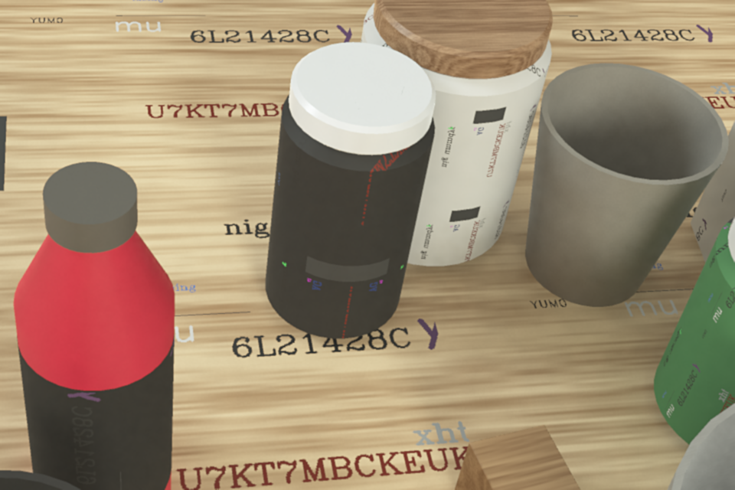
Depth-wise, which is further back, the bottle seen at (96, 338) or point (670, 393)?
Point (670, 393).
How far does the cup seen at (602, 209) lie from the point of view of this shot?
Approx. 564 mm.
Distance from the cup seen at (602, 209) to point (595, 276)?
Approx. 49 mm.
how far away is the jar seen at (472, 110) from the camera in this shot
Approx. 550 mm.
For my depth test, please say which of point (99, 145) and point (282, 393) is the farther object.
Point (99, 145).
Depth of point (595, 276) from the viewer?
Approx. 602 mm.
